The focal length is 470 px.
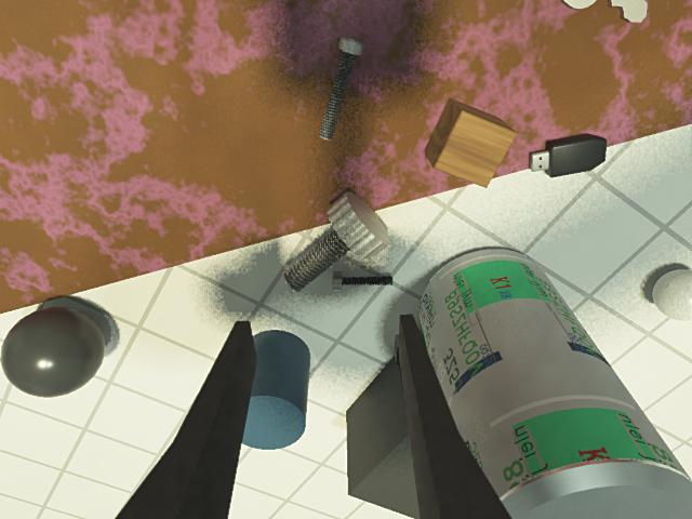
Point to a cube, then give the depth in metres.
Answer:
[468, 143], 0.174 metres

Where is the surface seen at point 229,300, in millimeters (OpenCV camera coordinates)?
(-59, 21, 239)

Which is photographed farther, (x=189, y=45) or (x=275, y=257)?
(x=275, y=257)

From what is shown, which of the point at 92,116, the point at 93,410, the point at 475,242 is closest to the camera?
the point at 92,116

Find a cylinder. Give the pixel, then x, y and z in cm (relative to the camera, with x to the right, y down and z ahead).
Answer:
(278, 391), at (-3.1, 6.0, 21.3)

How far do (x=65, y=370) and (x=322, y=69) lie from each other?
6.78 inches

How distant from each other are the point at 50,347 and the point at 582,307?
0.844ft

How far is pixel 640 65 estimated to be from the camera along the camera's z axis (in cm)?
18.3

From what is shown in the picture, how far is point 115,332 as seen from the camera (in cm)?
24.8

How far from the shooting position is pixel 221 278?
0.761ft

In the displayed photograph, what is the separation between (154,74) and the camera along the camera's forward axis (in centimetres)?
18.2

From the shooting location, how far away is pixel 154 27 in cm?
17.4

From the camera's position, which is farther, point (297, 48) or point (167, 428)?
point (167, 428)

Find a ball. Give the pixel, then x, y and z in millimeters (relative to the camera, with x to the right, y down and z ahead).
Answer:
[52, 351], at (-130, 41, 206)

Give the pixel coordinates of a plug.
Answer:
[570, 155]

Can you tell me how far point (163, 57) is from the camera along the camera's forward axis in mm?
179

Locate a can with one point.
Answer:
[543, 398]

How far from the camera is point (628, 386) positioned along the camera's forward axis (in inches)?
10.82

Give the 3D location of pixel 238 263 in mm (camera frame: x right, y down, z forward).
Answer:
(-52, 2, 228)

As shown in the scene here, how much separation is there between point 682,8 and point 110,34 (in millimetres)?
213

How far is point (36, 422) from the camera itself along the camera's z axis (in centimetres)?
28.2

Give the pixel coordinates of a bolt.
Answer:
(340, 84)

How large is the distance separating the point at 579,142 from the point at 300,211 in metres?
0.121
